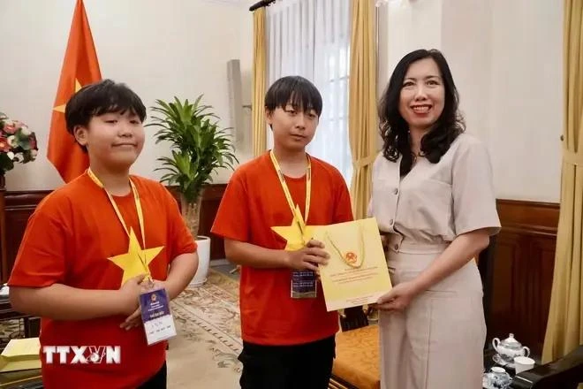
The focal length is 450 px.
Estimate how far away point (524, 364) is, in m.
1.865
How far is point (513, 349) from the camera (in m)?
1.999
